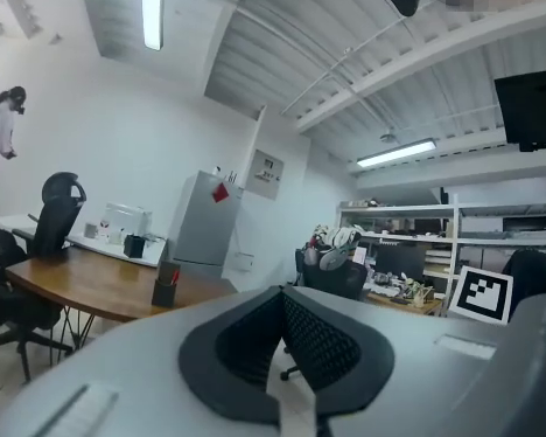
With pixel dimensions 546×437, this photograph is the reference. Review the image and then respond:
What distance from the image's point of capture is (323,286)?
4.101ft

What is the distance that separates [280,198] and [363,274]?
1678 mm

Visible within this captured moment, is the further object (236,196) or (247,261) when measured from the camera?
(247,261)

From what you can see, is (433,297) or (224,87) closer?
(433,297)

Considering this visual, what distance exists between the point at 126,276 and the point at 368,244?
10.603 ft

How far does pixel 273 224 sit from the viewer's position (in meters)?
2.496

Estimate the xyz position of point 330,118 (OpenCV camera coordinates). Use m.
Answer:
(0.872, -1.512, 2.339)

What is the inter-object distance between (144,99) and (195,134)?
83.2 centimetres

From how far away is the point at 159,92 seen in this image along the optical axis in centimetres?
174.8

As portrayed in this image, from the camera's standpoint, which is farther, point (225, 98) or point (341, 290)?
point (225, 98)

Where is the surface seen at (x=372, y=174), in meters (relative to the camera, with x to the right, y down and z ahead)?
(2.194, -0.941, 3.454)

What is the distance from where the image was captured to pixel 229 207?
5.867 ft

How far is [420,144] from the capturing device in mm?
1654

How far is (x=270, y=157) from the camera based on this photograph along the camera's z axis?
240.6 cm

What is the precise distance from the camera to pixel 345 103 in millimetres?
1751

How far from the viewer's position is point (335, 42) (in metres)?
1.170

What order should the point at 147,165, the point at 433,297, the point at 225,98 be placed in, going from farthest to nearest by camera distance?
the point at 225,98
the point at 147,165
the point at 433,297

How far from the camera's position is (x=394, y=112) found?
181.1 centimetres

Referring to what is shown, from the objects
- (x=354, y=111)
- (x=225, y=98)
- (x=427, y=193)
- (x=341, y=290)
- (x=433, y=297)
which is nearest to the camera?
(x=341, y=290)

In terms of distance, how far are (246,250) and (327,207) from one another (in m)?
1.762

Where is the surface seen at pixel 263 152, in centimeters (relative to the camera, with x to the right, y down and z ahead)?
(-14.5, -92.1, 235.3)

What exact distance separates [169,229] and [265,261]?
51.44 inches

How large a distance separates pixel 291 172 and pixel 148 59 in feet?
8.599
